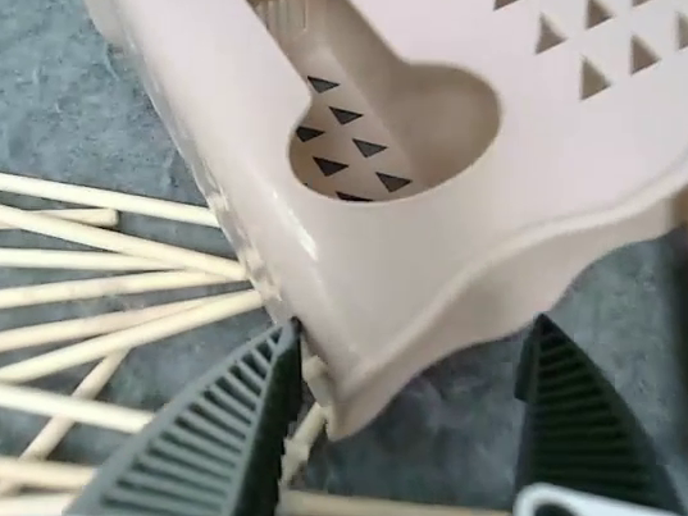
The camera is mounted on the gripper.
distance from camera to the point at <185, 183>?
0.20 metres
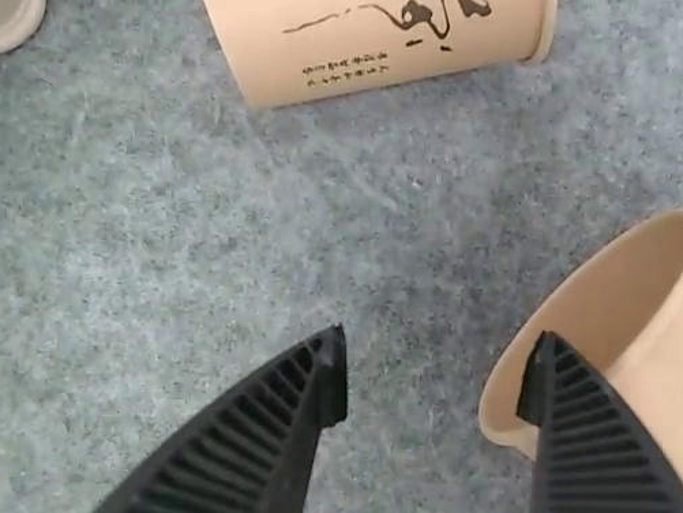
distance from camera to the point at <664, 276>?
0.16 metres
